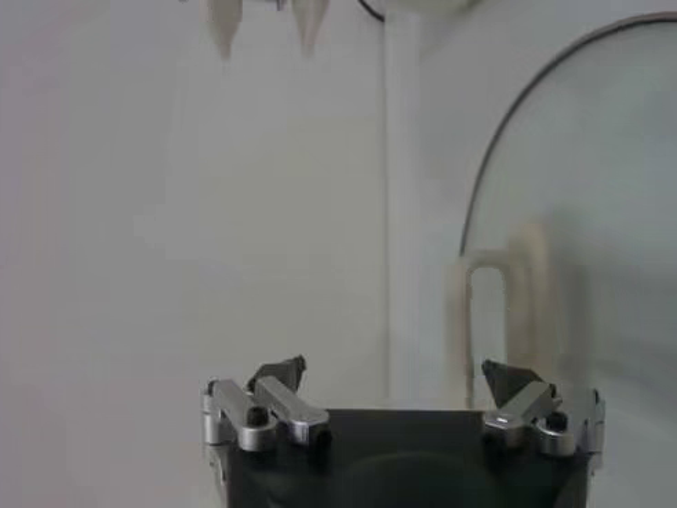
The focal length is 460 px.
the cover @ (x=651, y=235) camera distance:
7.2 inches
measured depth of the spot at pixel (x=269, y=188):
23.7 inches
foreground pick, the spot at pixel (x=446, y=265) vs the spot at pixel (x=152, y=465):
the spot at pixel (x=446, y=265)
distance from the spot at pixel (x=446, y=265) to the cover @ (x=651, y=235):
8.9 inches
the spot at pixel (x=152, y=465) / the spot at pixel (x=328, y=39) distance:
23.4 inches
